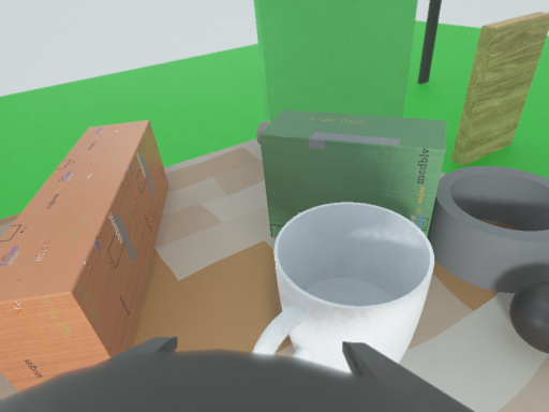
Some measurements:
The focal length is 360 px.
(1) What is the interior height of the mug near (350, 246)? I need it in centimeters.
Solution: 6.5
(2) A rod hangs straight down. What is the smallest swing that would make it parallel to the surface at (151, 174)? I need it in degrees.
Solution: 0
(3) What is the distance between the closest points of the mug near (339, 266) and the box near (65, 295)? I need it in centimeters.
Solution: 9.0
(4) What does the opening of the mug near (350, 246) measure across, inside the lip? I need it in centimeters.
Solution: 8.2
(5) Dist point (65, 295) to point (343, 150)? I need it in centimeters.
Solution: 18.7
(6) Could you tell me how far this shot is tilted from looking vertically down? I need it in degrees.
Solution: 55
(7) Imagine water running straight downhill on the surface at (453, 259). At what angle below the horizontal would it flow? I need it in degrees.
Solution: 90
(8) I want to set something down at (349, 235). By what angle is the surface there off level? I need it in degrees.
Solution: 88
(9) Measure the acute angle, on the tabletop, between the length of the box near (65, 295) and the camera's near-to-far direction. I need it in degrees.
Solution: 3
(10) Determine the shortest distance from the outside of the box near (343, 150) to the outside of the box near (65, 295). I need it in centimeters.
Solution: 10.7
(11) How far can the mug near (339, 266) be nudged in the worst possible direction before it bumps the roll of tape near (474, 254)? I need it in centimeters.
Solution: 5.4
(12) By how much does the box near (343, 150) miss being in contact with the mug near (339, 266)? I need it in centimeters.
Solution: 2.9
